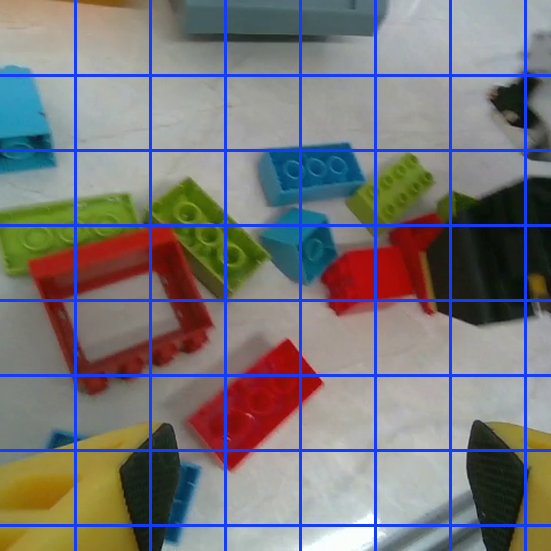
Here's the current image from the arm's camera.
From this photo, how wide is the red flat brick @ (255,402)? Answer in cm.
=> Around 3.0 cm, I'd say.
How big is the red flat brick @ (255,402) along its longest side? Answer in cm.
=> Looks like 6.4 cm.
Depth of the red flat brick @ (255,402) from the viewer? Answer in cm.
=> About 22.1 cm.
